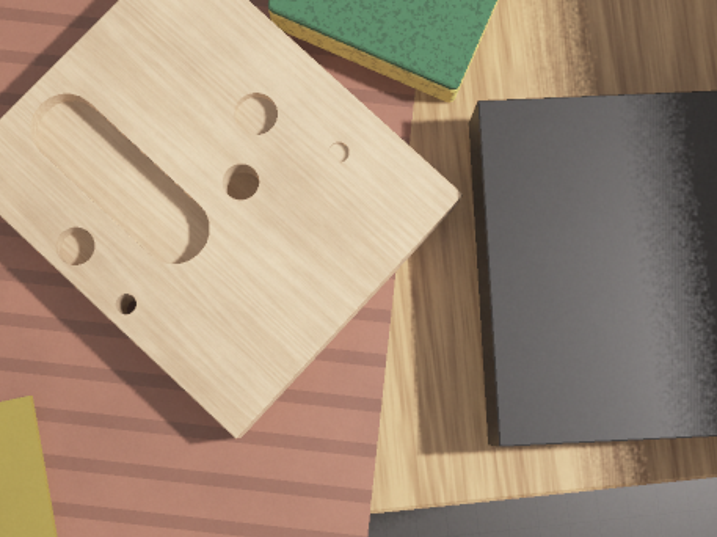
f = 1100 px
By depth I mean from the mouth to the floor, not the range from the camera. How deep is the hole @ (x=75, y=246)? approximately 11 millimetres
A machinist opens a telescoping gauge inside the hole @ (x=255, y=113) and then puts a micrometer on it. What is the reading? approximately 23 millimetres
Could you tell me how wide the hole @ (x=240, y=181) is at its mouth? approximately 19 millimetres
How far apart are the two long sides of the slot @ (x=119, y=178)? approximately 37 millimetres
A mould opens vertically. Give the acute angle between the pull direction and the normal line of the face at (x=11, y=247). approximately 0 degrees
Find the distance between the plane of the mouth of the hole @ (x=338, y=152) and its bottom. approximately 3 millimetres
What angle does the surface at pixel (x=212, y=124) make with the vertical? approximately 90 degrees
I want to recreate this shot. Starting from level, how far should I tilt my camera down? approximately 82 degrees
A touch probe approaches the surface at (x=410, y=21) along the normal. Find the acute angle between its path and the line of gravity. approximately 0 degrees
